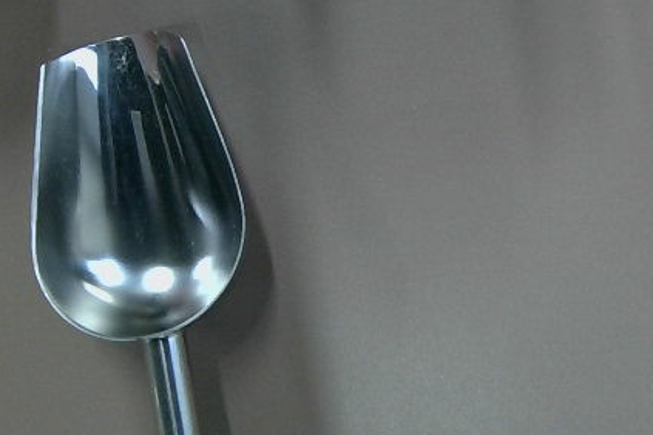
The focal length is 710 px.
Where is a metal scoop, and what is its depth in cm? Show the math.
Location: (135, 204)
Edge pixels: (43, 290), (221, 290)
Span in pixels = 221 − 43 = 178 px
Real span ≈ 7.8 cm
Distance = focal length × real span / span in pixels = 710 × 7.8 / 178 = 31.1 cm
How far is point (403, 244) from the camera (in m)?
0.36
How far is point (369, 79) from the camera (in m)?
0.36
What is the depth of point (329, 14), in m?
0.36
